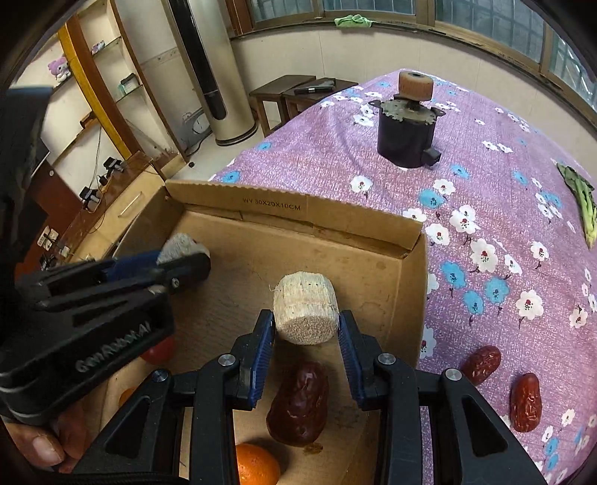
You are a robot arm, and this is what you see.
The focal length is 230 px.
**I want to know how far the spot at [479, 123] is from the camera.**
24 cm

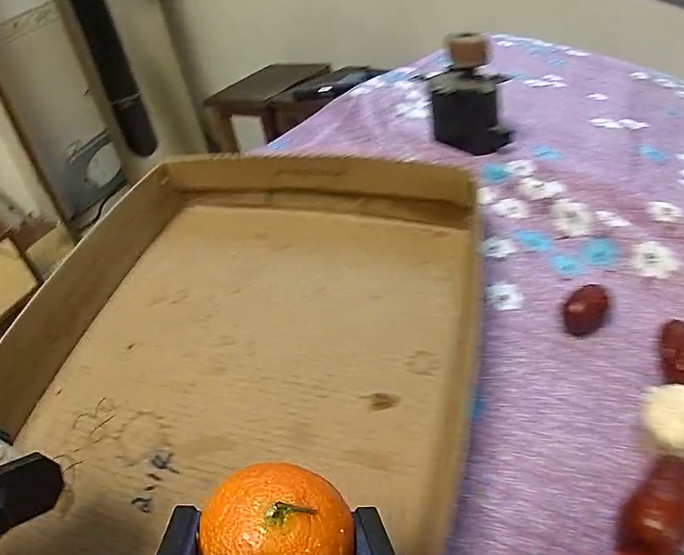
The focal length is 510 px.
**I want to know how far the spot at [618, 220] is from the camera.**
27 cm

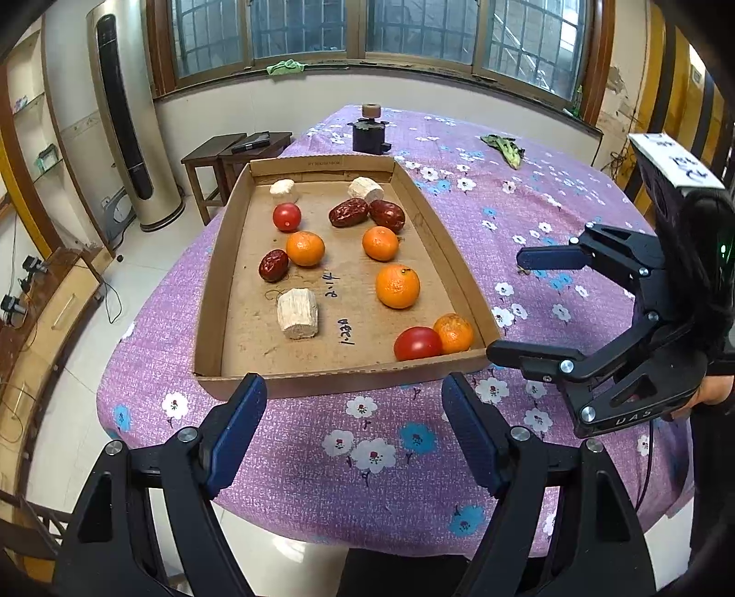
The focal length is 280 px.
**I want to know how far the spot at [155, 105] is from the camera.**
122 cm

